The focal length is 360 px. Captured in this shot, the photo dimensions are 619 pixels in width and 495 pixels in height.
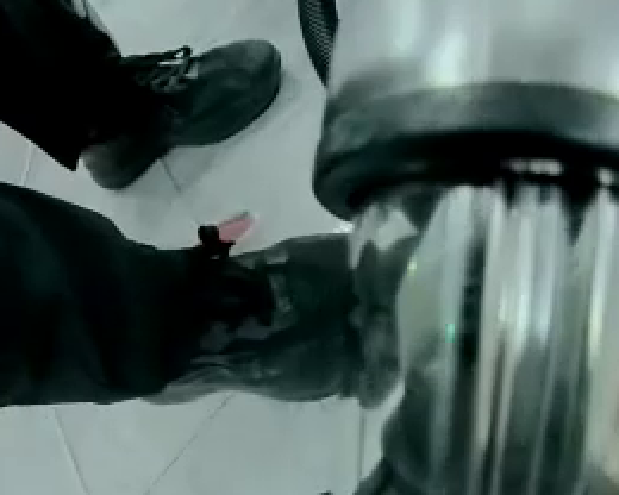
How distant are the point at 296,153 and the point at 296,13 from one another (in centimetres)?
20.9

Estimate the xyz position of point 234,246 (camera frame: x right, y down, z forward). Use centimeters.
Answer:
(-6.5, -0.1, 32.9)

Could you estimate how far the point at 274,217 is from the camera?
32.1cm

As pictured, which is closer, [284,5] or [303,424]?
[303,424]

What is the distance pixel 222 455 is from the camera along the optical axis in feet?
0.918

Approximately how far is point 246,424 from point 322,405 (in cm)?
7.1

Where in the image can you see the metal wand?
(505,55)

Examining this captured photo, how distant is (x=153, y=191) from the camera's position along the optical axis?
1.380 feet

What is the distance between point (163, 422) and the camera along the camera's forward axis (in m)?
0.322

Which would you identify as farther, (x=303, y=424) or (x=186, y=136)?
(x=186, y=136)

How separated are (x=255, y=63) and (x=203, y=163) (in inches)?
4.35

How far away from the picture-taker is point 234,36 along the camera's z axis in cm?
45.5

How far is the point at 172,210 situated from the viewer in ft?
1.287

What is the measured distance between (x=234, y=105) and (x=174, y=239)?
139mm

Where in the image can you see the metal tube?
(505, 389)

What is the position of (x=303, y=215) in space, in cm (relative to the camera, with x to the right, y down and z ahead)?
(-0.5, -2.6, 30.7)

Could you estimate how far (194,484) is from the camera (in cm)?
28.8

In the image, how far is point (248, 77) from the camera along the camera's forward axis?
0.357m
